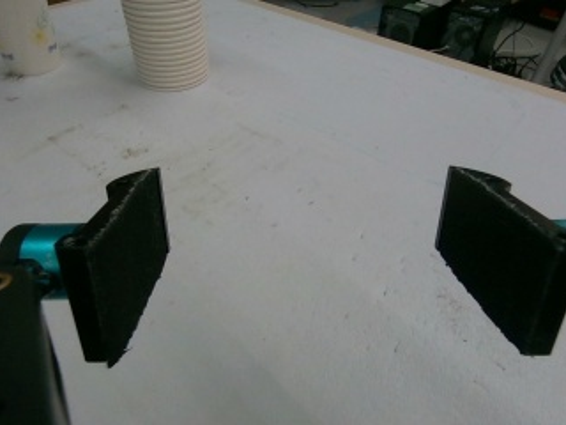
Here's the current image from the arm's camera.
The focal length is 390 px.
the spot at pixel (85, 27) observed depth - 48.8 cm
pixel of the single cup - (16, 34)
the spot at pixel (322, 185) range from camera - 27.9 cm
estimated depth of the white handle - no white handle in this image
